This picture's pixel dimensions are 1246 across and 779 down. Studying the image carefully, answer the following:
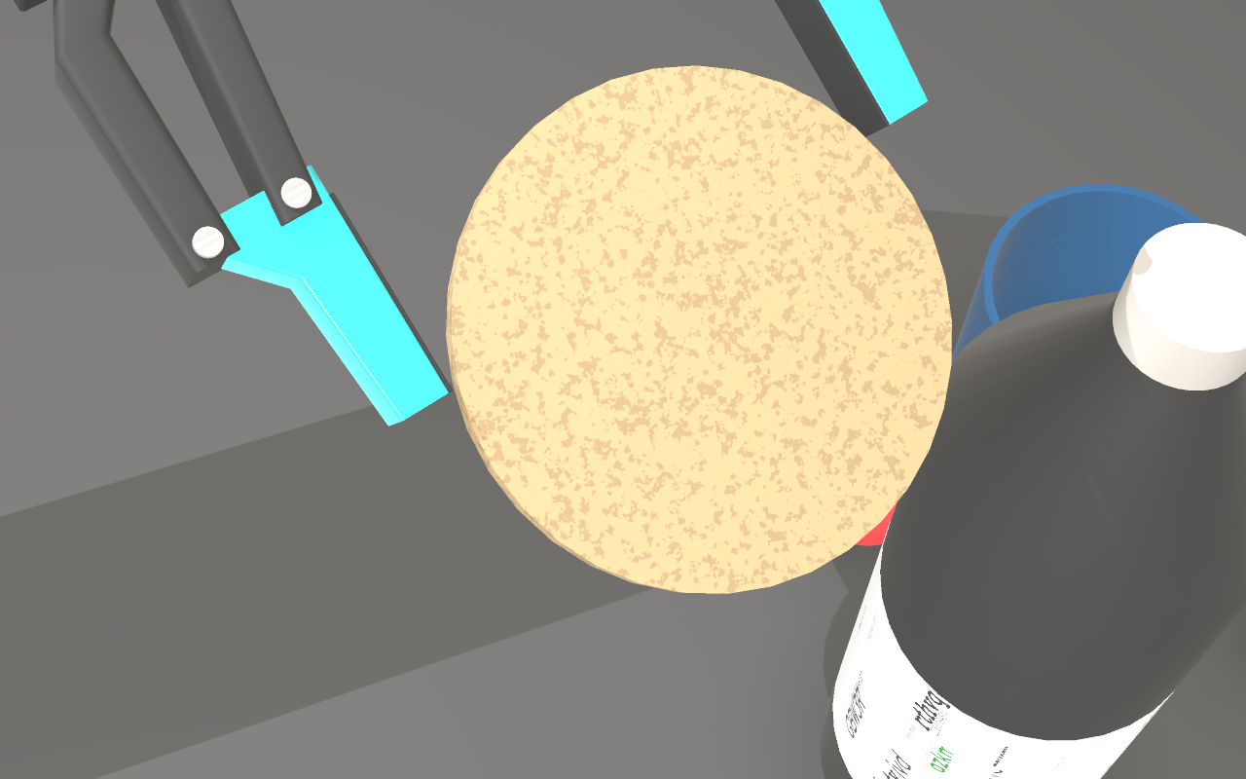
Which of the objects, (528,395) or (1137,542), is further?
(1137,542)

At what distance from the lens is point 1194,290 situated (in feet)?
1.196

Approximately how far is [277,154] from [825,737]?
399mm

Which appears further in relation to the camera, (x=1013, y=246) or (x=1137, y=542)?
(x=1013, y=246)

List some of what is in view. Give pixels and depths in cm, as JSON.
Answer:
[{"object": "coaster", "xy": [699, 330], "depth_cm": 30.0}]

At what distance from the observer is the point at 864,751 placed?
567 mm

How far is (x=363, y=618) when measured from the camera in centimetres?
66.0

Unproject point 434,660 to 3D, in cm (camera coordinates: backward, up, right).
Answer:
(-65.3, -9.6, -6.7)

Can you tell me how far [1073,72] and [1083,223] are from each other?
0.151m

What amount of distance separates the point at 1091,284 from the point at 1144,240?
3.8 cm

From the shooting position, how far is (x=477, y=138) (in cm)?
75.9

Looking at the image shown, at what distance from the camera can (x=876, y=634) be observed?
0.514 meters

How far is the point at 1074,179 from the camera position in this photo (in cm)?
75.3

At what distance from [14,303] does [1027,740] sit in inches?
17.15

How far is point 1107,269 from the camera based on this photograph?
67.4cm

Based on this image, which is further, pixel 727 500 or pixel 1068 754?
pixel 1068 754

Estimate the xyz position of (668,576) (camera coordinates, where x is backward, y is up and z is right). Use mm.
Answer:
(-295, -30, 7)

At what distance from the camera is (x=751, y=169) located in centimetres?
30.5
